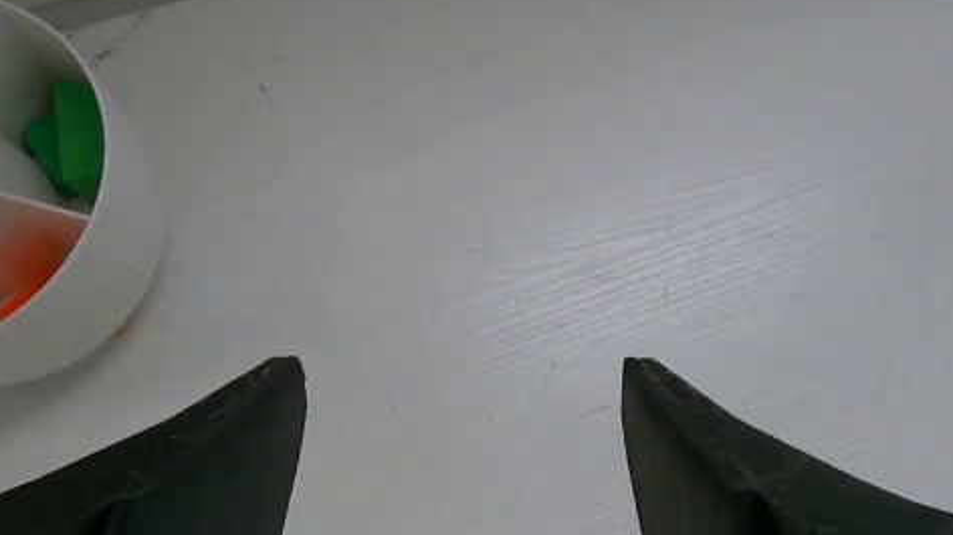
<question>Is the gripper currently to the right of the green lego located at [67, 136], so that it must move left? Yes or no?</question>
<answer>yes</answer>
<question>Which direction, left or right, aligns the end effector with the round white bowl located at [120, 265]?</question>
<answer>left</answer>
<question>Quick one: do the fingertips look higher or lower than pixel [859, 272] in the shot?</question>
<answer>lower</answer>
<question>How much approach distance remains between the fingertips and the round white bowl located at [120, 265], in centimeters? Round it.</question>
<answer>13</answer>
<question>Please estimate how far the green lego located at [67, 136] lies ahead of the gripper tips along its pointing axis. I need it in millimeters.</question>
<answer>175</answer>
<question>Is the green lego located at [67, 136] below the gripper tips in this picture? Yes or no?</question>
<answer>no</answer>
